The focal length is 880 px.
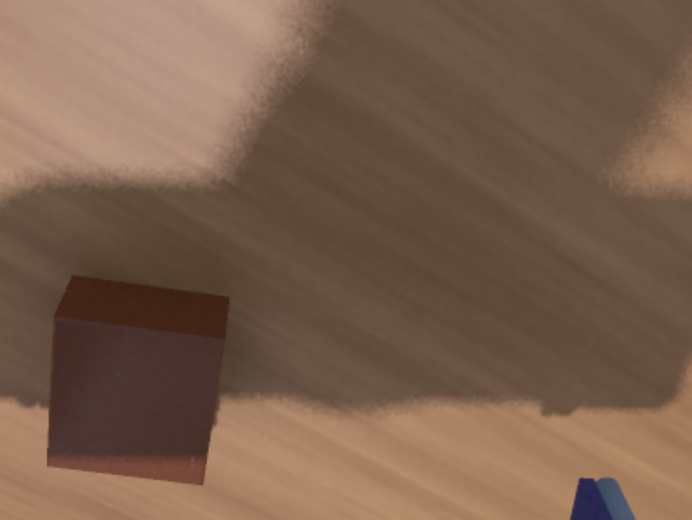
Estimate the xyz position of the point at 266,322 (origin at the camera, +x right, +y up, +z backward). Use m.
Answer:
(-0.014, -0.011, -0.158)

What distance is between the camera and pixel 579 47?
140 millimetres

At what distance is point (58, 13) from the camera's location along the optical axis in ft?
0.43

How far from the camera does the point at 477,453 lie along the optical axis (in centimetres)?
17.5

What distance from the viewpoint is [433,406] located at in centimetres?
16.9

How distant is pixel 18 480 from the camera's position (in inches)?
6.71

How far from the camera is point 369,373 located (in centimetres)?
16.5

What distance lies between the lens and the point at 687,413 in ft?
0.57

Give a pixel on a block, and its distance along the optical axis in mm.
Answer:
[134,380], 143 mm

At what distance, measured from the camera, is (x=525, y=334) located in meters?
0.16
